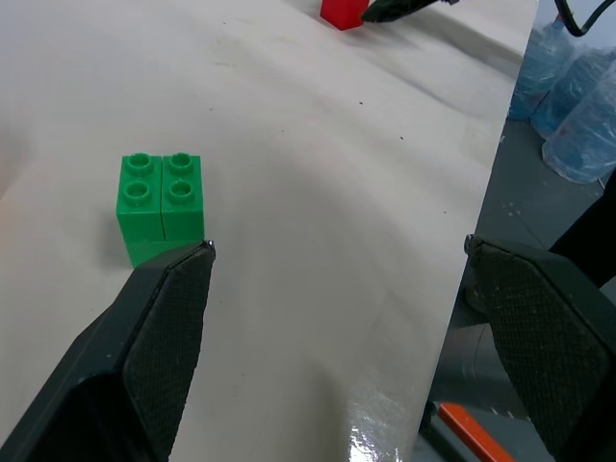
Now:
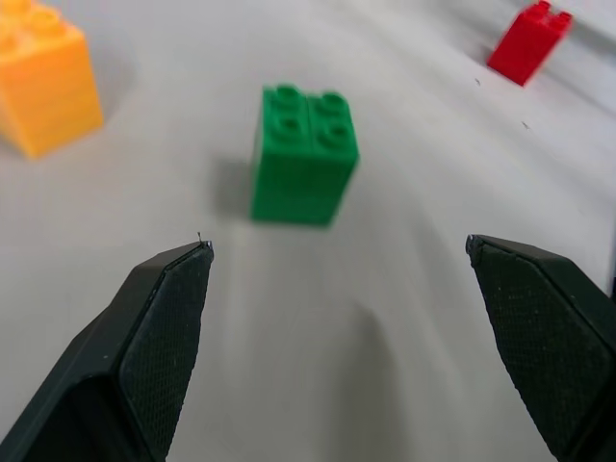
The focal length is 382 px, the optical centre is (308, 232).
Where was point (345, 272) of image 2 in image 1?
[216, 299]
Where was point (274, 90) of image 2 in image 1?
[128, 159]
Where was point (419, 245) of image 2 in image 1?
[285, 266]
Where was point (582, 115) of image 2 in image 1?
[457, 119]
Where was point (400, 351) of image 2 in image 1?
[260, 360]
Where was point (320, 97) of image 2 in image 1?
[171, 156]
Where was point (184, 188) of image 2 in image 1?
[73, 246]
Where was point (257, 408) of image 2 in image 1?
hidden
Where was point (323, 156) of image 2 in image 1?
[170, 211]
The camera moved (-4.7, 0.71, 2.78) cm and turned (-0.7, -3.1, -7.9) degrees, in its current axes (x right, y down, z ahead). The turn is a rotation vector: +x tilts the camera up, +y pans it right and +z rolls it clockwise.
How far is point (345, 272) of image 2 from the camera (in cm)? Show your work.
Same point in image 1: (216, 299)
Lens distortion: small
Corrected for the turn = (216, 299) rotated by (0.7, 3.1, 7.9) degrees = (230, 282)
Parallax in x = 230 - 345 = -115 px
Pixels from centre = 230 - 308 = -78 px
Depth = (focal length * move right - pixels from centre * move ahead) / parallax = (382 * (-4.7) - (-78) * 2.78) / (-115) = (-1795.4 - (-216.84)) / (-115) = -1578.56 / (-115) = 13.7 cm
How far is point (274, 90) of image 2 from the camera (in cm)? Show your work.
Same point in image 1: (128, 159)
Lens distortion: small
Corrected for the turn = (128, 159) rotated by (0.7, 3.1, 7.9) degrees = (164, 134)
Parallax in x = 164 - 274 = -110 px
Pixels from centre = 164 - 308 = -144 px
Depth = (focal length * move right - pixels from centre * move ahead) / parallax = (382 * (-4.7) - (-144) * 2.78) / (-110) = (-1795.4 - (-400.32)) / (-110) = -1395.08 / (-110) = 12.7 cm
